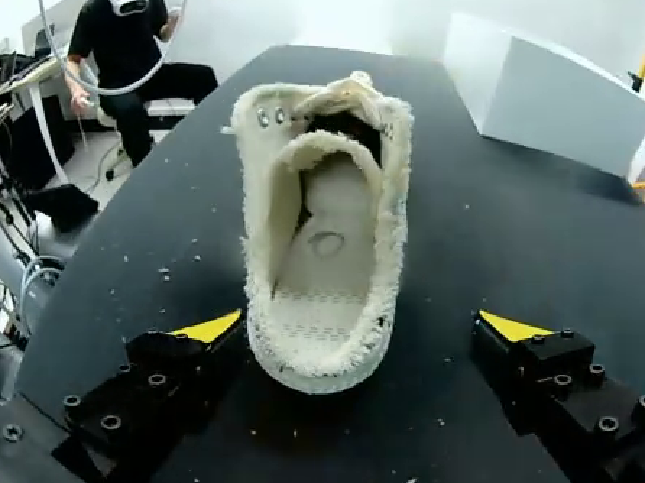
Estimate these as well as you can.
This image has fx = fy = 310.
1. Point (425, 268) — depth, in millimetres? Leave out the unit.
202
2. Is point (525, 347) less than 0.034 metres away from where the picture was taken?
no
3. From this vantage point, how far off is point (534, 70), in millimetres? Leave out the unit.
254
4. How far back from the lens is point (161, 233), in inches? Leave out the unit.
8.4
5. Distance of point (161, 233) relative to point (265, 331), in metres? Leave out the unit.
0.142
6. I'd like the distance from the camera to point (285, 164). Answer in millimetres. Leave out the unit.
174
